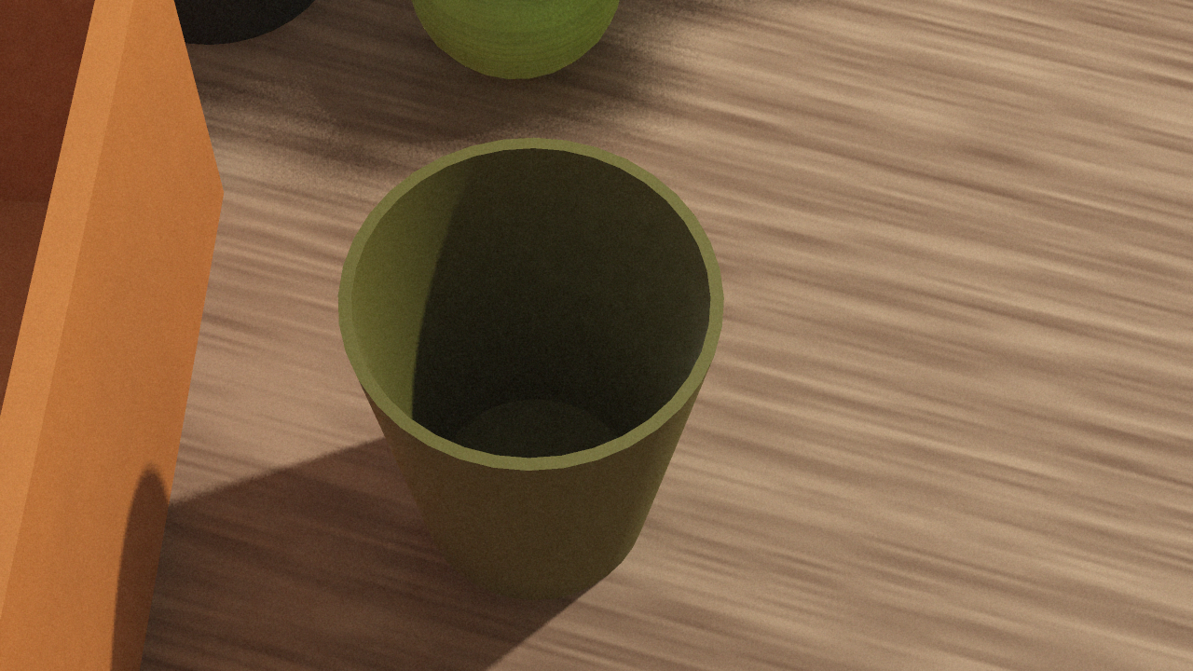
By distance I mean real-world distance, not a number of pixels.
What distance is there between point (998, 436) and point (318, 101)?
0.734 feet

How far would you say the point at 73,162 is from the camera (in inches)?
17.48

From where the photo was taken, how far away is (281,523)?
0.533m

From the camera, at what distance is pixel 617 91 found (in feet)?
1.983

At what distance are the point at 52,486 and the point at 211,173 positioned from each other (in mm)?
162

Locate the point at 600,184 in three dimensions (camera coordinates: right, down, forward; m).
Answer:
(0.001, -0.036, 0.471)

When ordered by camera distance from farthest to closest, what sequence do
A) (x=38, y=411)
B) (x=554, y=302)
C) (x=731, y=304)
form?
1. (x=731, y=304)
2. (x=554, y=302)
3. (x=38, y=411)

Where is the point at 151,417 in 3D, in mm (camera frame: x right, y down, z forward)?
(-113, 21, 509)

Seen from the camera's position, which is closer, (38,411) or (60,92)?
(38,411)

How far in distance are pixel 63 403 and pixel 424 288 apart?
9.8cm

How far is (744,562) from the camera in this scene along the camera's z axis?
52.9 centimetres

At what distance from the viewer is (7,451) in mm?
409

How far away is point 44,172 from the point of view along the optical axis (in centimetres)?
56.4

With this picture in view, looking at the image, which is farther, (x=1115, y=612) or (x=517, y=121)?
(x=517, y=121)

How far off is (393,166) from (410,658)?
153mm

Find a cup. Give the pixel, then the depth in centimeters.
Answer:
(531, 352), 53.0 centimeters

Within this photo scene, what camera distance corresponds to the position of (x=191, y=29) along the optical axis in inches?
23.78

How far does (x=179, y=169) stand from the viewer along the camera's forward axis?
524 mm
